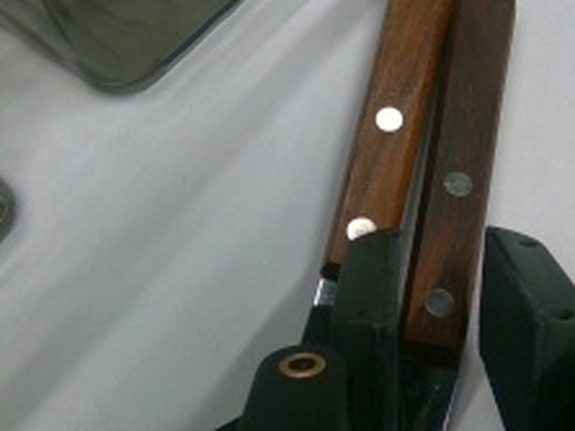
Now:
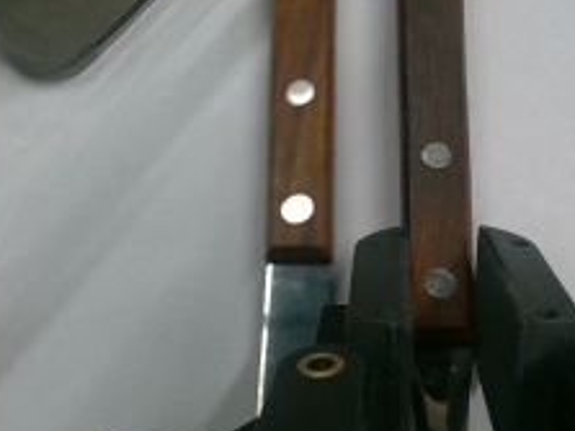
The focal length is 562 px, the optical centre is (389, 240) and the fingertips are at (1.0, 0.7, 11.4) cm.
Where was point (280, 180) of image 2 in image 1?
[350, 202]
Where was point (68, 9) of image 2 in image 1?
[141, 27]
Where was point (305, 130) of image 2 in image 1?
[386, 156]
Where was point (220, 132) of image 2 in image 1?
[279, 152]
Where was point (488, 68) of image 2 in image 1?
[544, 103]
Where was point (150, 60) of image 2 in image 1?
[215, 79]
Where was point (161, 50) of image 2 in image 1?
[225, 70]
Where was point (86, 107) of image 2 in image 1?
[152, 121]
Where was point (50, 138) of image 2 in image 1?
[117, 149]
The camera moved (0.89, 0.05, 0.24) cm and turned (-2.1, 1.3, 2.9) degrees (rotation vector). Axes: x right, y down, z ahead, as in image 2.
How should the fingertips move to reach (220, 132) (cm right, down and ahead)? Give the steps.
Match in image 1: (279, 152)
Lens distortion: small
Corrected for the turn = (279, 152) rotated by (2.1, -1.3, -2.9) degrees = (260, 136)
Shift in x = 260 - 220 = 40 px
Pixels from centre = 260 - 389 = -129 px
Depth = (focal length * move right - pixels from centre * move ahead) / shift = (562 * 0.89 - (-129) * 0.24) / 40 = (500.18 - (-30.96)) / 40 = 531.14 / 40 = 13.3 cm
Right of the camera = (x - centre x) * depth / focal length = (220 - 389) * 13.3 / 562 = -4.0 cm
Down from the camera = (y - centre y) * depth / focal length = (132 - 240) * 13.3 / 562 = -2.6 cm
Offset = (right, down, depth) - fingertips = (-4.0, -2.6, 13.3) - (1.0, 0.7, 11.4) = (-5.0, -3.3, 1.9) cm
Between the fingers? no
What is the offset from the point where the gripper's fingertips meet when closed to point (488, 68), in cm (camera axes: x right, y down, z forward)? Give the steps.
Match in image 1: (544, 103)
Lens distortion: small
Corrected for the turn = (544, 103) rotated by (2.1, -1.3, -2.9) degrees = (524, 74)
Shift in x = 524 - 488 = 36 px
Pixels from centre = 524 - 389 = 135 px
Depth = (focal length * move right - pixels from centre * move ahead) / shift = (562 * 0.89 - 135 * 0.24) / 36 = (500.18 - 32.4) / 36 = 467.78 / 36 = 13.0 cm
Right of the camera = (x - centre x) * depth / focal length = (488 - 389) * 13.0 / 562 = 2.3 cm
Down from the camera = (y - centre y) * depth / focal length = (68 - 240) * 13.0 / 562 = -4.0 cm
Offset = (right, down, depth) - fingertips = (2.3, -4.0, 13.0) - (1.0, 0.7, 11.4) = (1.3, -4.7, 1.6) cm
Between the fingers? no
